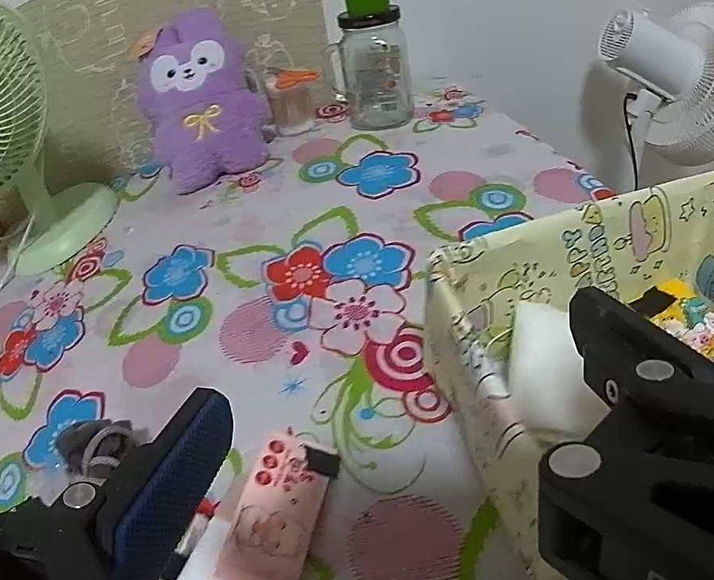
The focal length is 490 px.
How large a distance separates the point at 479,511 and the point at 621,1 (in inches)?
33.95

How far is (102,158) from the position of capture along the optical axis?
61.2cm

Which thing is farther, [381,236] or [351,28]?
[351,28]

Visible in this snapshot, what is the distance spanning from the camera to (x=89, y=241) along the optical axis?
0.51m

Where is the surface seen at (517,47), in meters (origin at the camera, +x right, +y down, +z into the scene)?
(0.250, -0.390, 0.682)

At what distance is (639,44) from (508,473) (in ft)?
2.18

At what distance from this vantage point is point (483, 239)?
21.9 centimetres

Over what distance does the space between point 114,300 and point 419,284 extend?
280 mm

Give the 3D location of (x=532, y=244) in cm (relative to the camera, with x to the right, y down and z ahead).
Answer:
(8.4, -2.2, 22.3)

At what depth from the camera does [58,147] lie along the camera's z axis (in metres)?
0.58

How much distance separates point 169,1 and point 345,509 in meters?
0.60

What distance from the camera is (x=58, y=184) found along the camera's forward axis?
2.002 feet

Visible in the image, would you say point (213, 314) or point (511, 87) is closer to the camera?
point (213, 314)

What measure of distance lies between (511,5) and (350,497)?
71.4 centimetres

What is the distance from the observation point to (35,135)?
0.40 metres

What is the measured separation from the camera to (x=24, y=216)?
0.61 metres

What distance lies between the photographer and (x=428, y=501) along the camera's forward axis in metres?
0.23

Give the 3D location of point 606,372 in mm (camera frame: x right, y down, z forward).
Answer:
(48, 17, 85)

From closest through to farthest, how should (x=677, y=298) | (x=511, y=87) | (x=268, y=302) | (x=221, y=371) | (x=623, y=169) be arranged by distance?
(x=677, y=298) < (x=221, y=371) < (x=268, y=302) < (x=511, y=87) < (x=623, y=169)

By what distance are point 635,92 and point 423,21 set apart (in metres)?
0.35

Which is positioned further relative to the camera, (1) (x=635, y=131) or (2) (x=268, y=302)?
(1) (x=635, y=131)

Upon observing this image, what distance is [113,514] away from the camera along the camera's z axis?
75mm

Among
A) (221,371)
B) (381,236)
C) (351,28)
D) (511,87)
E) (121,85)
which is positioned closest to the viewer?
(221,371)
